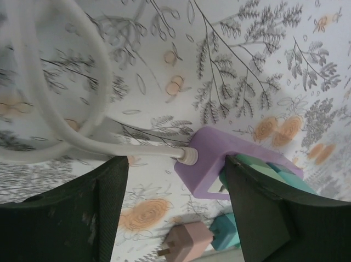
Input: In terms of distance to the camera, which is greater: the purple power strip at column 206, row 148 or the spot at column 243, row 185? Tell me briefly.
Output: The purple power strip at column 206, row 148 is the farther one.
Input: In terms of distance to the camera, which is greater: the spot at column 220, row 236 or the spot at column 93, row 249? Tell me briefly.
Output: The spot at column 220, row 236 is the farther one.
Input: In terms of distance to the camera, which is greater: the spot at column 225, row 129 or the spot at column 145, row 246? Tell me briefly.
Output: The spot at column 145, row 246 is the farther one.
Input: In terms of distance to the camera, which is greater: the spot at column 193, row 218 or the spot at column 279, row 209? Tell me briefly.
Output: The spot at column 193, row 218 is the farther one.
